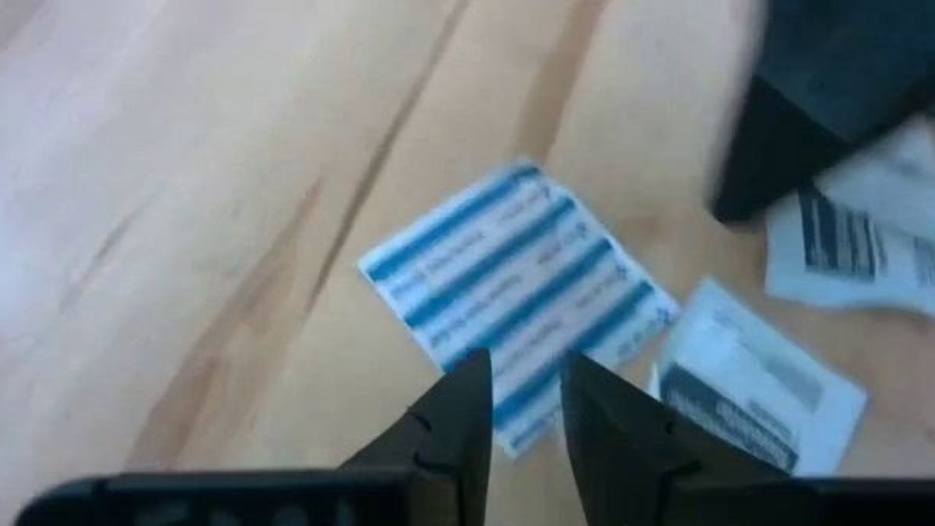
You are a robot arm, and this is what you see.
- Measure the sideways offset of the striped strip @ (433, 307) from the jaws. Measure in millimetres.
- left: 24 mm
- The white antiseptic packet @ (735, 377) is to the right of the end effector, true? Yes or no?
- yes
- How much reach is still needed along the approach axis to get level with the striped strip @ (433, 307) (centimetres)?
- approx. 2.6 cm
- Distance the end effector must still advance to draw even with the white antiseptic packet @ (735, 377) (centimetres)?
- approx. 2.0 cm
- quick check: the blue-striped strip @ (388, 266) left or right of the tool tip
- left
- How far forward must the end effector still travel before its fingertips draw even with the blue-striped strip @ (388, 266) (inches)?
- approx. 1.3 in
